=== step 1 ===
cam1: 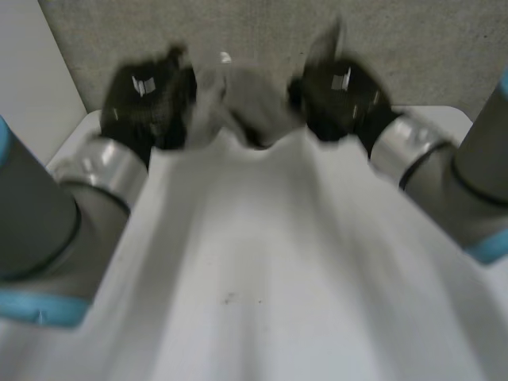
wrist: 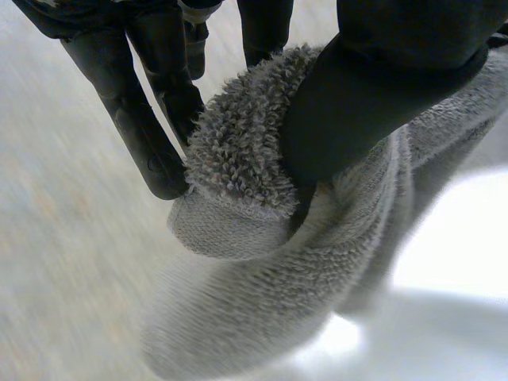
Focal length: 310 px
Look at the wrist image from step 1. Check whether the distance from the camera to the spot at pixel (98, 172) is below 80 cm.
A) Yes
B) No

A

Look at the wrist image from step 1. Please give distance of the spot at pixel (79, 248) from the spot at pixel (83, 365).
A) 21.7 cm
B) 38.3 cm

A

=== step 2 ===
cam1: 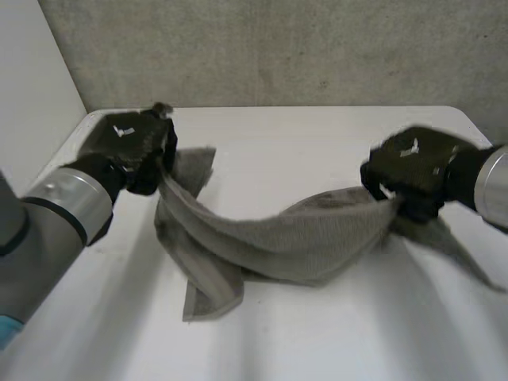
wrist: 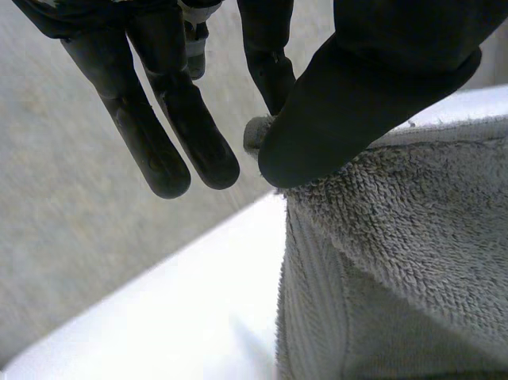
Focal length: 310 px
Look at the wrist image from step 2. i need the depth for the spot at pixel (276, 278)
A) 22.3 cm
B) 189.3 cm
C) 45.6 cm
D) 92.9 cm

C

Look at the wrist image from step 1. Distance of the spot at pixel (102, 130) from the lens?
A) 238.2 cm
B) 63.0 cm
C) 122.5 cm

B

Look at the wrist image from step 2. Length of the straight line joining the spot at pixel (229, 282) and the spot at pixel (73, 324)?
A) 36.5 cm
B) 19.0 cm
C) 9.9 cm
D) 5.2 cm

A

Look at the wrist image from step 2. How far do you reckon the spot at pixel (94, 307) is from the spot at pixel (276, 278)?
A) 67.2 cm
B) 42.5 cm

B

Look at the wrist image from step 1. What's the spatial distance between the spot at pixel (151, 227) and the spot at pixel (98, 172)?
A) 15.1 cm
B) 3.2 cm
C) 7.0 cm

A

